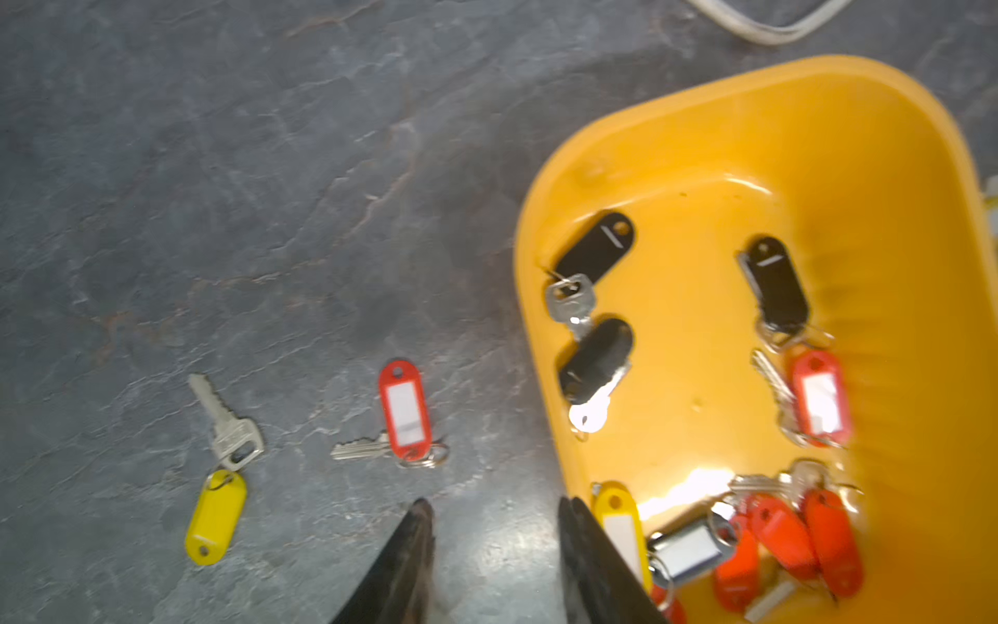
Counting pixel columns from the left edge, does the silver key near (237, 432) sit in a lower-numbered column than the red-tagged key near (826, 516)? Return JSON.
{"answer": "yes"}
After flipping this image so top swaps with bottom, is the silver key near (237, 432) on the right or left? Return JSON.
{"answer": "left"}
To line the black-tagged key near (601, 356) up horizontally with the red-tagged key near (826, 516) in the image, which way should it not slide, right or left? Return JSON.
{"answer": "left"}
